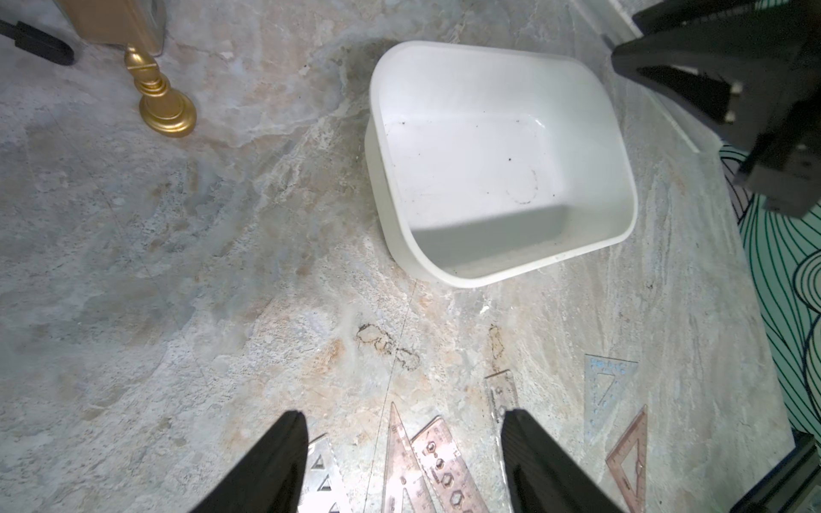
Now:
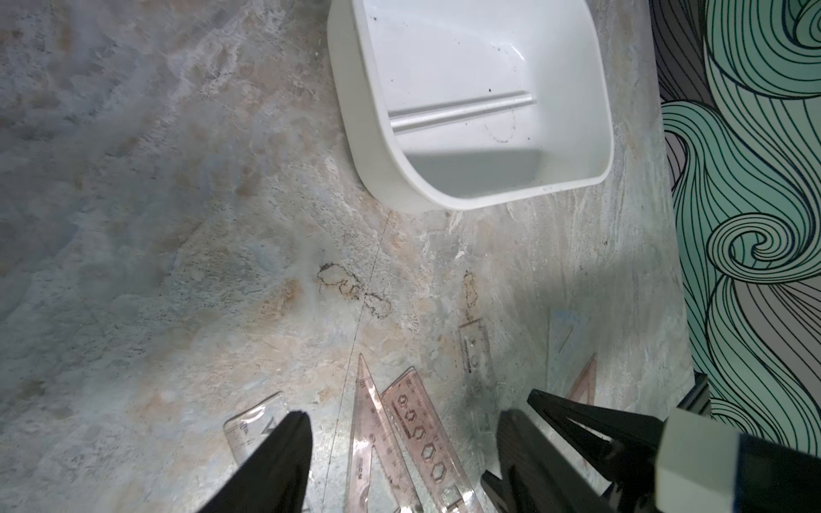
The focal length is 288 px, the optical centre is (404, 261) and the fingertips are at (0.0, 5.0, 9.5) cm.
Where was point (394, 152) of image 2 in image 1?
[411, 246]
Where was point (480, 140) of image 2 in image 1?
[501, 205]
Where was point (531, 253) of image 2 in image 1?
[560, 303]
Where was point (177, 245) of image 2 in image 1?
[255, 317]
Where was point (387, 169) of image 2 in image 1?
[408, 255]
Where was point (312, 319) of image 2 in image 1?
[352, 371]
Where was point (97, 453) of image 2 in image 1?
[199, 474]
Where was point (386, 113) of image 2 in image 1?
[406, 207]
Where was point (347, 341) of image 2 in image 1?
[381, 391]
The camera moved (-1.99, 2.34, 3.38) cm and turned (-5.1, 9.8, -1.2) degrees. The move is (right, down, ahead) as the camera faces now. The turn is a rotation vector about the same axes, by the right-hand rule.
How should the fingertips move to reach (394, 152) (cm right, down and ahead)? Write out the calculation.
Match in image 1: (411, 246)
Lens distortion: small, but non-square pixels can throw off triangulation
Depth by eye ≈ 13.6 cm
Right of the camera ≈ -0.5 cm
Down from the camera ≈ -4.8 cm
From the fingertips = (right, down, depth) - fingertips = (-0.5, -4.8, 13.6) - (0.0, 5.0, 9.5) = (-0.5, -9.8, 4.1) cm
Would the fingertips close on that exact spot? no
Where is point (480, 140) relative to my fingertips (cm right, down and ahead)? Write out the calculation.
Match in image 1: (501, 205)
Lens distortion: small, but non-square pixels can throw off triangulation
Depth by eye ≈ 25.9 cm
Right of the camera ≈ 6.8 cm
Down from the camera ≈ -10.2 cm
From the fingertips = (right, down, depth) - fingertips = (6.8, -10.2, 25.9) - (0.0, 5.0, 9.5) = (6.8, -15.2, 16.4) cm
Would the fingertips close on that exact spot? no
